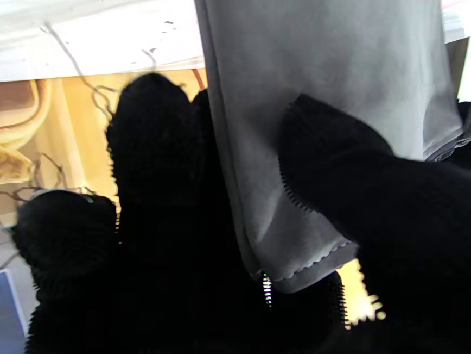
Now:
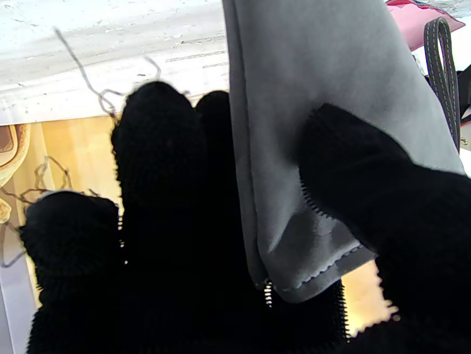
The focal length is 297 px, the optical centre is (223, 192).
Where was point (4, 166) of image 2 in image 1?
[25, 122]
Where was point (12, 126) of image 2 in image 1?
[32, 81]
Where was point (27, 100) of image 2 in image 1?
[49, 50]
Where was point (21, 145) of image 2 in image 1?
[43, 101]
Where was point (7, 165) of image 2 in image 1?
[29, 122]
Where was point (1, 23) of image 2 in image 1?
out of view
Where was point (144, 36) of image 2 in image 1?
out of view
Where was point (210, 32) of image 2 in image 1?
out of view
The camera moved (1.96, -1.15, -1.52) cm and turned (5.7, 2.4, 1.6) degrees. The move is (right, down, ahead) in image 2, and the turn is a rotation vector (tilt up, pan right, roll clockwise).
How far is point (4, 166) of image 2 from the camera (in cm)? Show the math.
Same point in image 1: (25, 122)
Lens distortion: small
Corrected for the turn = (25, 122) rotated by (-5.7, -2.4, -1.6) degrees = (9, 157)
Parallax in y = 157 − 166 = -9 px, too small to triangulate
Estimated depth ≈ 44.5 cm
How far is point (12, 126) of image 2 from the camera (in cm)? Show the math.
Same point in image 1: (32, 81)
Lens distortion: small
Corrected for the turn = (32, 81) rotated by (-5.7, -2.4, -1.6) degrees = (18, 116)
Parallax in y = 116 − 126 = -10 px
Pixels from centre = 116 − 192 = -76 px
Depth = (focal length × move down − pixels from centre × move ahead) / parallax = (297 × (-1.15) − (-76) × (-1.52)) / (-10) = (-341.55 − 115.52) / (-10) = -457.07 / (-10) = 45.7 cm
